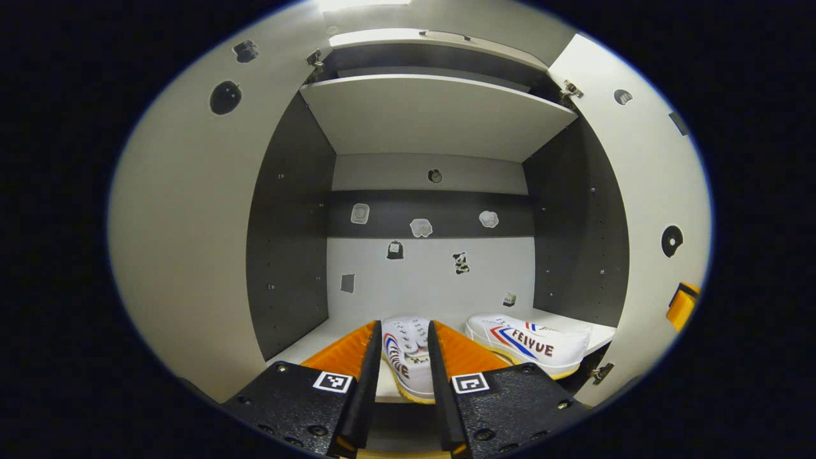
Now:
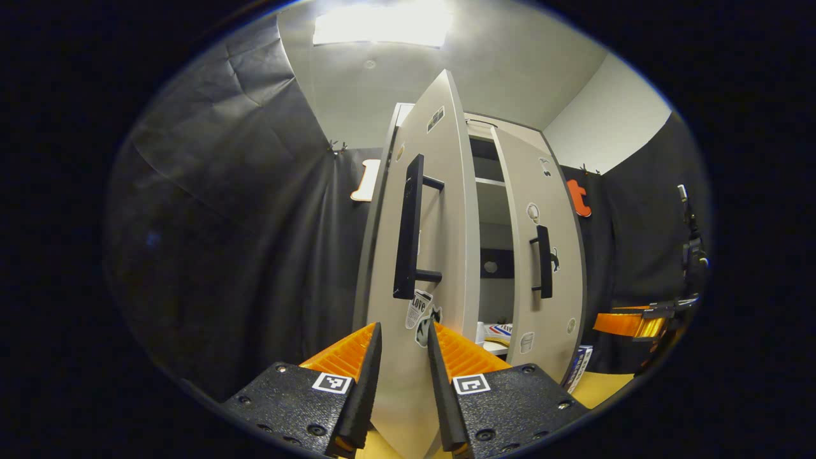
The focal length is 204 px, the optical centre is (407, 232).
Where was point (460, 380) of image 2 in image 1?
on the gripper
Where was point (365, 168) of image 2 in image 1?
hidden
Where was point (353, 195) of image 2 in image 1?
hidden
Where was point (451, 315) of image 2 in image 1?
moved
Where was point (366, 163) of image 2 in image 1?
hidden
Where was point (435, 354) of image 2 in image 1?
on the gripper
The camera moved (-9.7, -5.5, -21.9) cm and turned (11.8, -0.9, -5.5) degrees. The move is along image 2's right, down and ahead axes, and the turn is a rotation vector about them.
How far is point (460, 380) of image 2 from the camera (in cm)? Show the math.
In image 1: it moves with the camera, so can't triangulate
Estimated depth ≈ 6.5 cm
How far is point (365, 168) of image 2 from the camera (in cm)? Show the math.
In image 1: hidden, so can't triangulate
Estimated depth ≈ 101.7 cm
